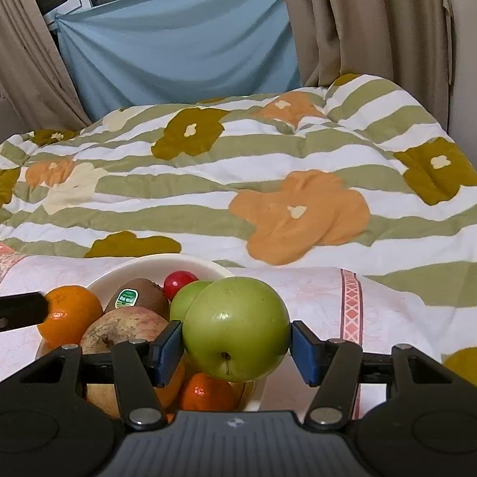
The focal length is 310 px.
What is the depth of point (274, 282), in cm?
27.3
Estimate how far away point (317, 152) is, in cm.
67.1
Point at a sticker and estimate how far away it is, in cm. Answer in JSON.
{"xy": [127, 296], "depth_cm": 23.2}
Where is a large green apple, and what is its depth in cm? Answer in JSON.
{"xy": [235, 330], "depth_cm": 12.1}
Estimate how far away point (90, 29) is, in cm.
109.8
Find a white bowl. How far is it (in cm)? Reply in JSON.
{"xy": [150, 267], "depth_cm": 27.3}
